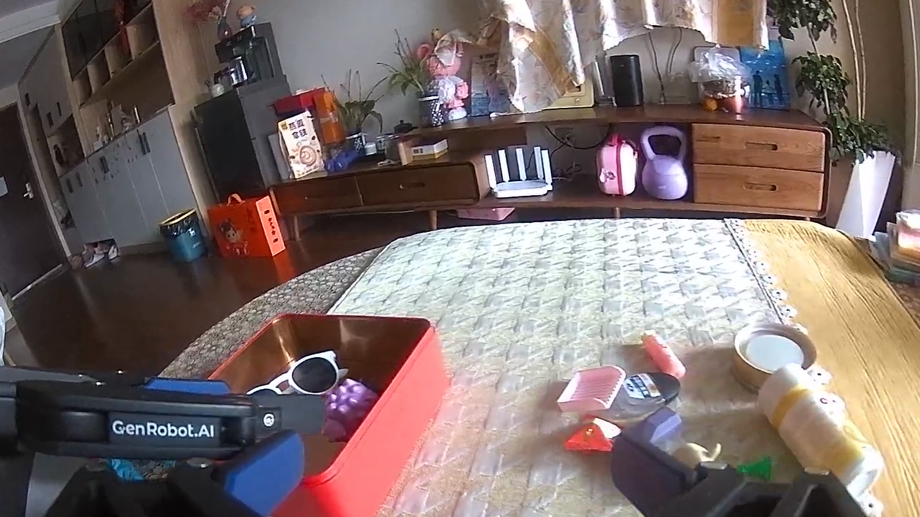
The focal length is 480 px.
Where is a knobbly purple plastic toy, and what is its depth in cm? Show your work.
Pixel: (349, 400)
Endpoints: (326, 434), (362, 384)
Span in pixels = √((362 - 326)² + (434 - 384)²) = 62 px
Real span ≈ 4.6 cm
Depth = focal length · real span / span in pixels = 480 · 4.6 / 62 = 35.6 cm
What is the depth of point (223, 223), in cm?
236.1
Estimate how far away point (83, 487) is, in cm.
6.6
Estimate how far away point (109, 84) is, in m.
2.504
